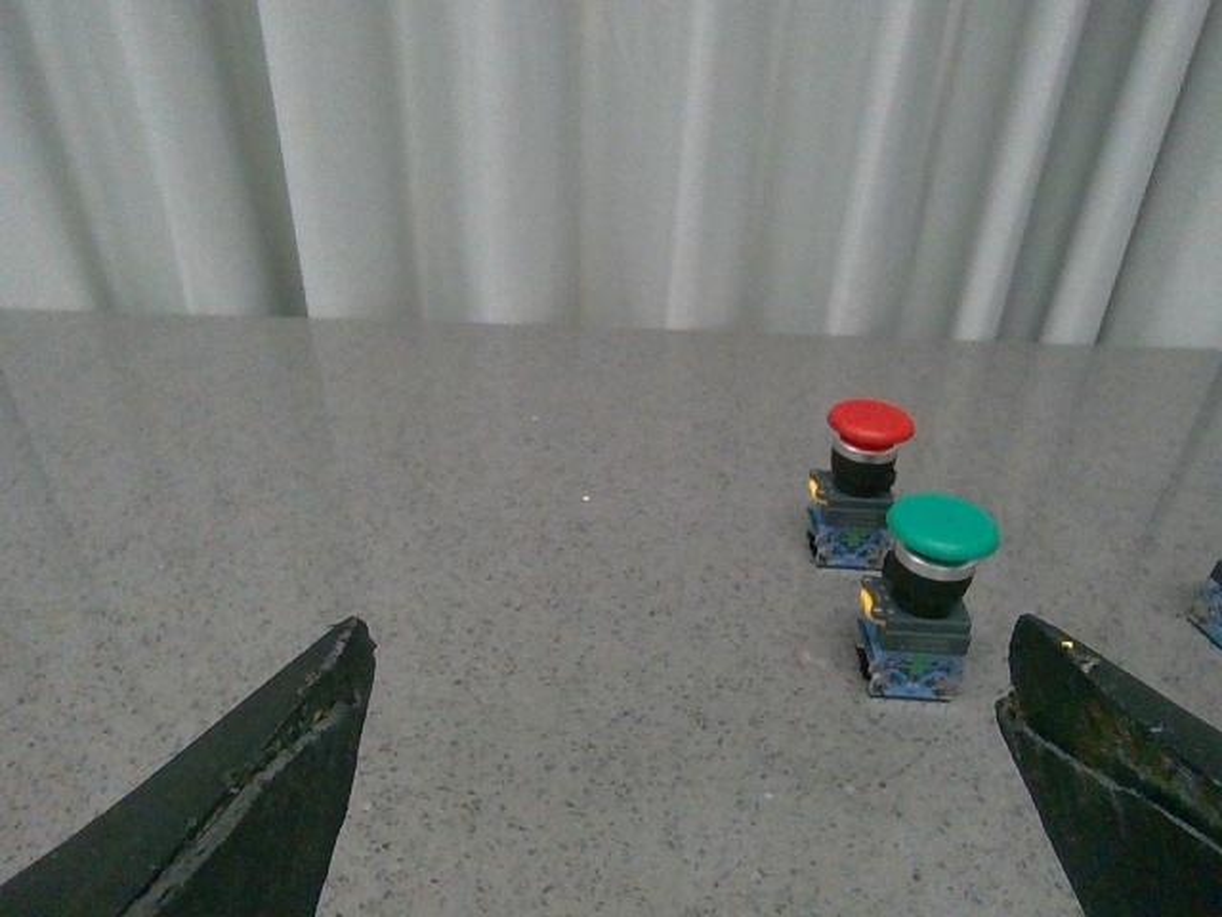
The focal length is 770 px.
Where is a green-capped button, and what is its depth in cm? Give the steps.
Pixel: (940, 526)
Edges: (894, 505), (993, 550)
Size in pixels = sqrt((993 - 894)^2 + (550 - 505)^2) = 109 px
Actual size: about 3.7 cm
Depth = focal length * actual size / size in pixels = 770 * 3.7 / 109 = 26.1 cm
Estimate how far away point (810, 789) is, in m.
0.261
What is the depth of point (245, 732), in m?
0.074
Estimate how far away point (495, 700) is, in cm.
29.3
